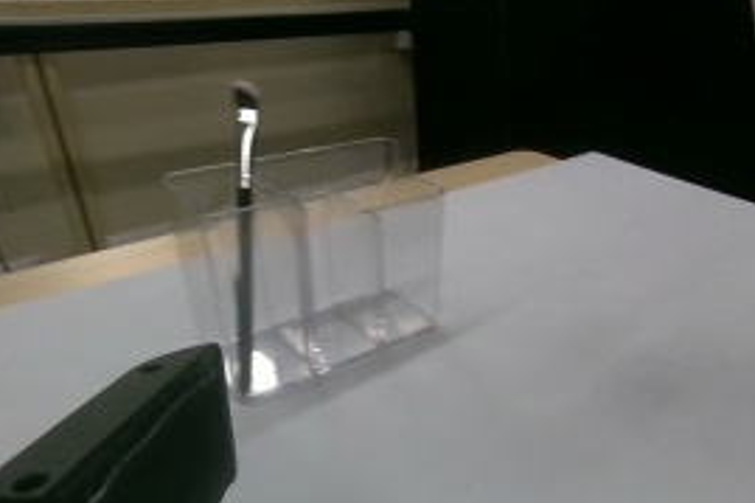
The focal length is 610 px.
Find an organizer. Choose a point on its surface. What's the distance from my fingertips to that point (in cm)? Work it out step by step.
Where the fingertips would meet: pixel (507, 366), depth ≈ 11.4 cm
Organizer: pixel (341, 229), depth ≈ 28.9 cm
Ahead = object depth - fingertip depth = 28.9 - 11.4 = 17.5 cm
Right of the fingertips ≈ -6.4 cm
Down from the fingertips ≈ -5.3 cm
Distance = sqrt(ahead^2 + right^2 + down^2) = sqrt(17.5^2 + (-6.4)^2 + (-5.3)^2) = 19.4 cm
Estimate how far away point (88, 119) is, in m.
1.303
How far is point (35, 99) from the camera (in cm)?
121.3
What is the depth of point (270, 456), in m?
0.273
